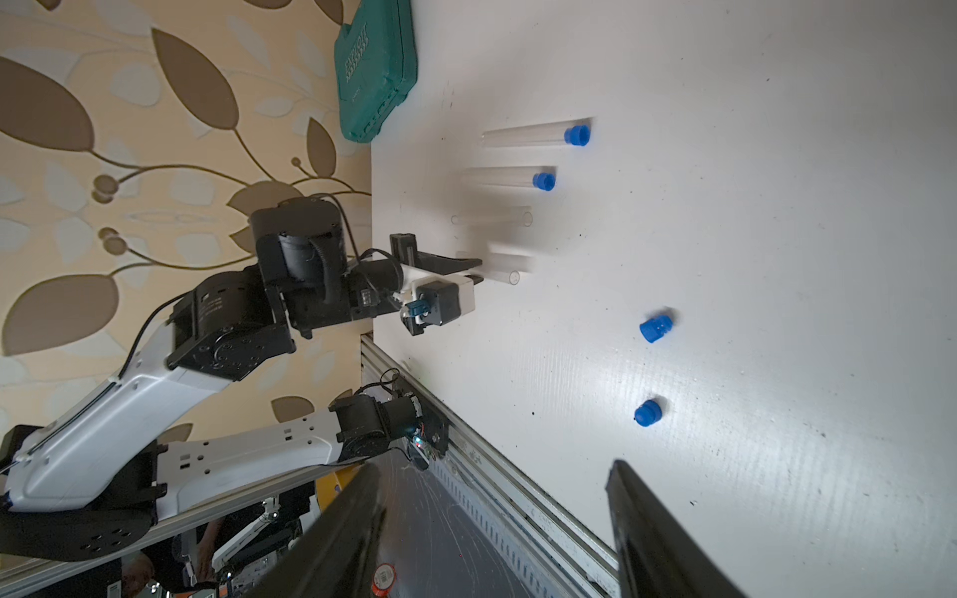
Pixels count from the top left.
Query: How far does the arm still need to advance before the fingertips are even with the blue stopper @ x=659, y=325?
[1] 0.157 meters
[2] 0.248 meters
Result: 1
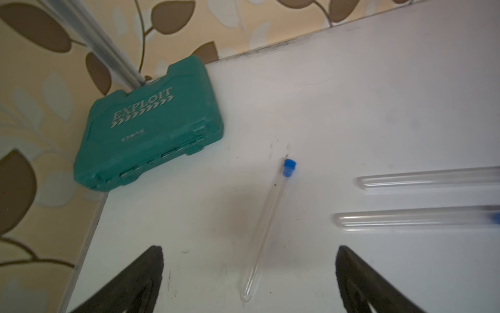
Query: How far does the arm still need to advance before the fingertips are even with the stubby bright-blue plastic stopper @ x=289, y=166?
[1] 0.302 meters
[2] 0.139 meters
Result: 2
